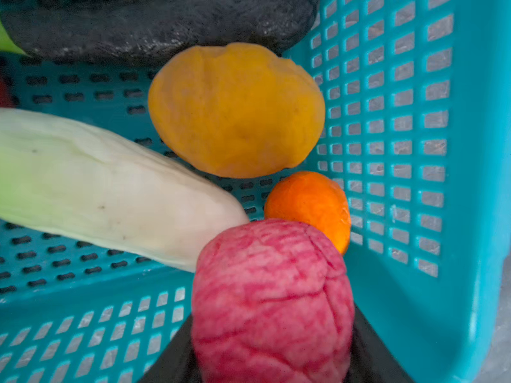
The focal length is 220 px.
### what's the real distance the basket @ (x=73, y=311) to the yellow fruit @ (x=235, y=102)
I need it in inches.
6.7

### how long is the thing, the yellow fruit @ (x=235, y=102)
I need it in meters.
0.089

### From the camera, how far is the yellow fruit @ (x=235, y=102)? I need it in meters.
0.094

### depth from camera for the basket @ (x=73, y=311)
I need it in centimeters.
14.5

